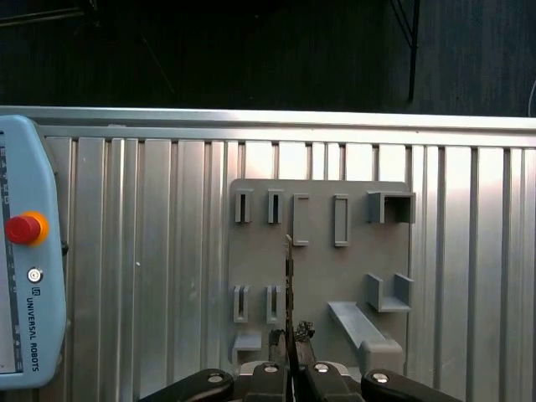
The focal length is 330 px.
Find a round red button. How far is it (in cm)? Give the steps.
Location: (23, 229)
Endpoints: (23, 215), (23, 244)
Size in pixels = 244 - 215 = 29 px
True size ~ 2.9 cm
Distance from the camera = focal length * true size / size in pixels = 330 * 2.9 / 29 = 33.0 cm
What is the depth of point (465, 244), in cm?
39.1
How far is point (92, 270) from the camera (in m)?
0.39
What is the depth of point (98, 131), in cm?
38.9
